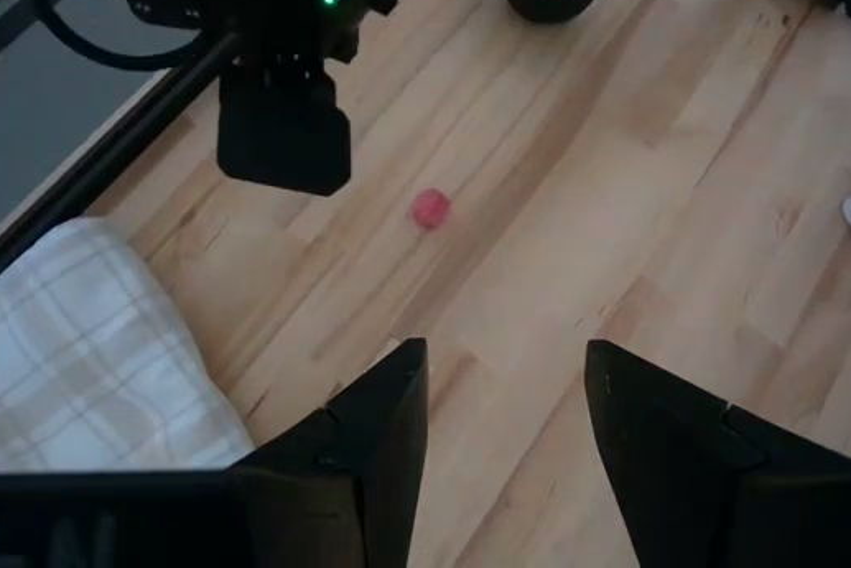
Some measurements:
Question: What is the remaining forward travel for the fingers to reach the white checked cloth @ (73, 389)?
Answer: about 197 millimeters

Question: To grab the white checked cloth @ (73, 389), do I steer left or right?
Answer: left

